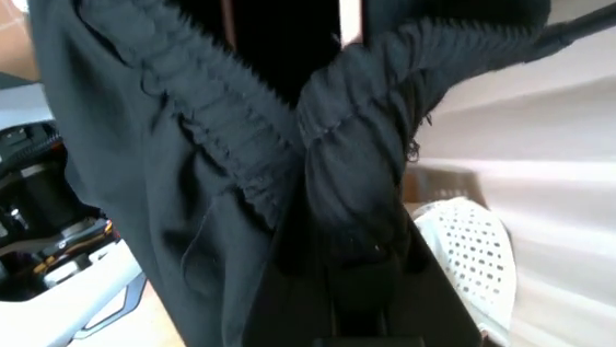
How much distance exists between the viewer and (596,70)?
54.7cm

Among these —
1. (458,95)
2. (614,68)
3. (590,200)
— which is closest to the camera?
(614,68)

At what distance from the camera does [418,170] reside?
1.286 metres

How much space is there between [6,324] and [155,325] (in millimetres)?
442

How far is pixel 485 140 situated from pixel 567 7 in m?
0.399

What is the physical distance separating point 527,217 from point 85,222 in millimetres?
1063

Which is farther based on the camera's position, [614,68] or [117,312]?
[117,312]

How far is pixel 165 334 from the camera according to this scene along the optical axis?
3.515 ft

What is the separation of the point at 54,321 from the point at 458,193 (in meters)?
1.098

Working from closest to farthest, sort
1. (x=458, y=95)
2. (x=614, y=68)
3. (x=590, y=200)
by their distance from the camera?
(x=614, y=68), (x=590, y=200), (x=458, y=95)

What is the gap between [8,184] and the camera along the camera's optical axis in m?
0.746

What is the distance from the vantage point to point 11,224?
2.459 ft

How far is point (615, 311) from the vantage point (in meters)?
0.717

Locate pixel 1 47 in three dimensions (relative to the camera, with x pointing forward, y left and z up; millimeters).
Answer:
(925, 806, 331)

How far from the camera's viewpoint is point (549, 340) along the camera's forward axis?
0.985 metres

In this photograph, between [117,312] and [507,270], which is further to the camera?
[507,270]

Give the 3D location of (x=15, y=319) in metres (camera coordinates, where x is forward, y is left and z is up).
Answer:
(0.690, 0.582, -0.290)

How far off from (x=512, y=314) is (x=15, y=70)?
5.317ft

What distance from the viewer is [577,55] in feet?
1.844

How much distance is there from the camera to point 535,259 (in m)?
0.899

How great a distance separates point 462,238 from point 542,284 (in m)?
0.283

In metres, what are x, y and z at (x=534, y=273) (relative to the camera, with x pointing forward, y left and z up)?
(0.922, -0.604, -0.266)
